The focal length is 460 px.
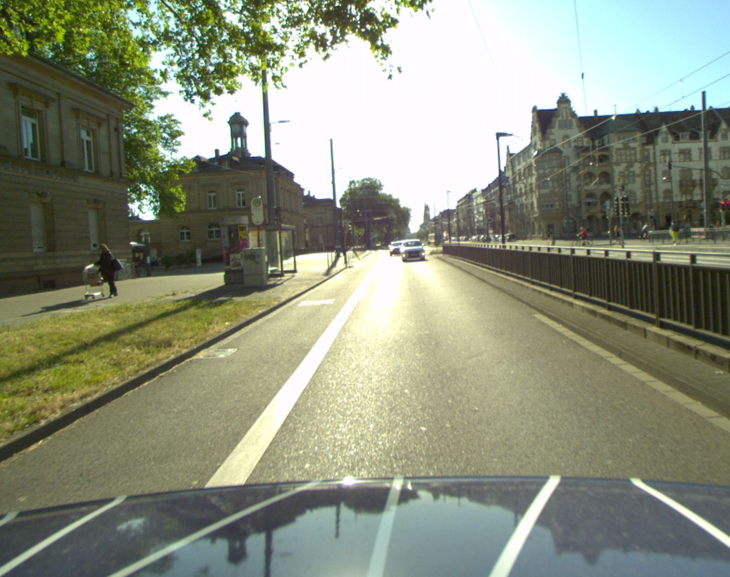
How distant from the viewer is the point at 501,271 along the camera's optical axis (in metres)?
14.5

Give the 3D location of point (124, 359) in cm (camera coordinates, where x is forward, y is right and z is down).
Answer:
(731, -353, 101)

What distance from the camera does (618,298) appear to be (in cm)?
646

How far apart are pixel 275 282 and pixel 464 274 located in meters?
8.20

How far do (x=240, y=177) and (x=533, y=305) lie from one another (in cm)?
4843

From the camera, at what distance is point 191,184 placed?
175 ft

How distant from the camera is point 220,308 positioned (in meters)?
12.6

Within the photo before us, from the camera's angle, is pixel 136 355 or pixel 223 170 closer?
pixel 136 355

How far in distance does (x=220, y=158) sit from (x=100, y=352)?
162 feet

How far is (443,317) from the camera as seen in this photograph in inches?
373

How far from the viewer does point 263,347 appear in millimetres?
7966

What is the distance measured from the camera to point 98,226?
24.1 meters

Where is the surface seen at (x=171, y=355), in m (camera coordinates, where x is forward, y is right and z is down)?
(7.49, -2.93, 1.00)

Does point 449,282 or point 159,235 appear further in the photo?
point 159,235

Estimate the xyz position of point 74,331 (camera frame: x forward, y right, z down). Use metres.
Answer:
(9.76, -5.70, 0.80)

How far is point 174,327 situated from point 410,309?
16.7 feet

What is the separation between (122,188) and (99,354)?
21.1 metres

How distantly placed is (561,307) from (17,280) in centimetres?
2002

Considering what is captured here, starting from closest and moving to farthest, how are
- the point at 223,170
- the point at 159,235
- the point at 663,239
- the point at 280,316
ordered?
the point at 280,316 → the point at 663,239 → the point at 223,170 → the point at 159,235

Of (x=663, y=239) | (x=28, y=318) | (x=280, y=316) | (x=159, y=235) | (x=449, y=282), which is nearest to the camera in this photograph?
(x=280, y=316)

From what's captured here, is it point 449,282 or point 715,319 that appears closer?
point 715,319

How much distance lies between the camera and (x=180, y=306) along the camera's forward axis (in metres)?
13.1

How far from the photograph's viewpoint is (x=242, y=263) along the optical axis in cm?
1939
